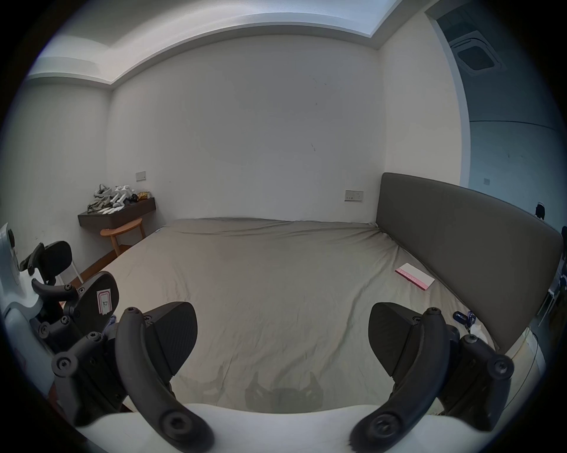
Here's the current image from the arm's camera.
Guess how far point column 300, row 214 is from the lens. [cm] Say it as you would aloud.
One hundred forty-nine centimetres
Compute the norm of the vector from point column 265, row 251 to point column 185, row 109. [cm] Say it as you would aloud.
One hundred fifty centimetres
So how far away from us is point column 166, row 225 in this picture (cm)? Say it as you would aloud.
One hundred thirty-three centimetres
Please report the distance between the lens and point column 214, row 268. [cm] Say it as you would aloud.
Seventy-nine centimetres
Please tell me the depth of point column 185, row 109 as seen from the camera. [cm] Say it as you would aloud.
One hundred fourteen centimetres
